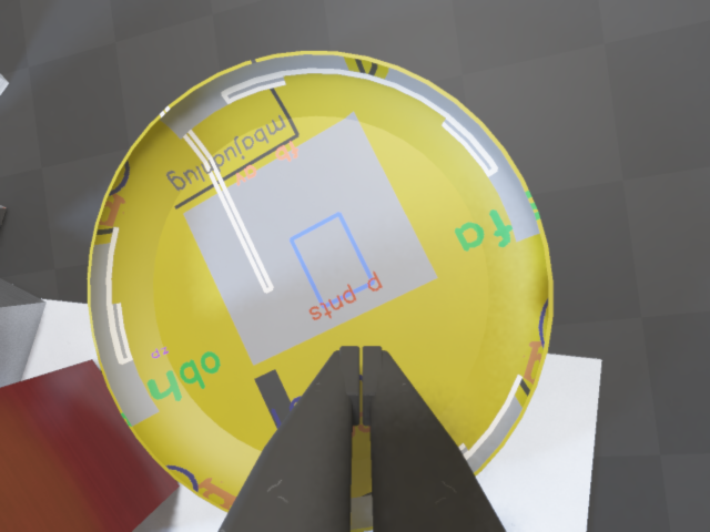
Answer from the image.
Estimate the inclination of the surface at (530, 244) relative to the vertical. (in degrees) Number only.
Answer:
31
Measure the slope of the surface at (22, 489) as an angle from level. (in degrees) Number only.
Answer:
90
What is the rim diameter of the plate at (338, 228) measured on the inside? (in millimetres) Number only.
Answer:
186
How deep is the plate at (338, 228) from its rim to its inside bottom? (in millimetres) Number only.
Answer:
18
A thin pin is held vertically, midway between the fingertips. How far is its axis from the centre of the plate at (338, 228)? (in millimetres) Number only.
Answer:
36
